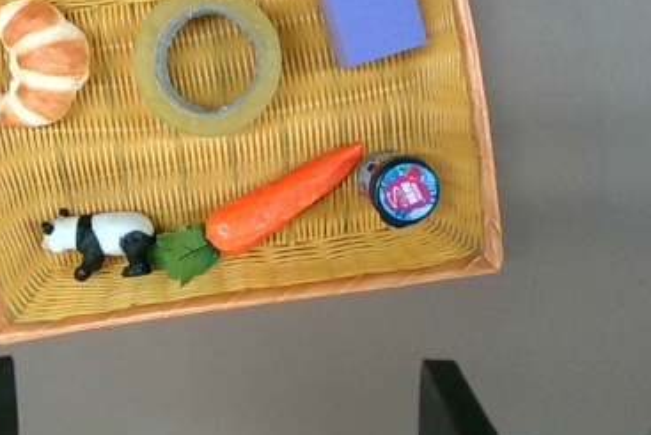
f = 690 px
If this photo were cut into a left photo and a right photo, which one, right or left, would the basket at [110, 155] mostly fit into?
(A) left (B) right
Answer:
A
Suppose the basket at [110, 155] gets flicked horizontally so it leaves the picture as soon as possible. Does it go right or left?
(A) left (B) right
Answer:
A
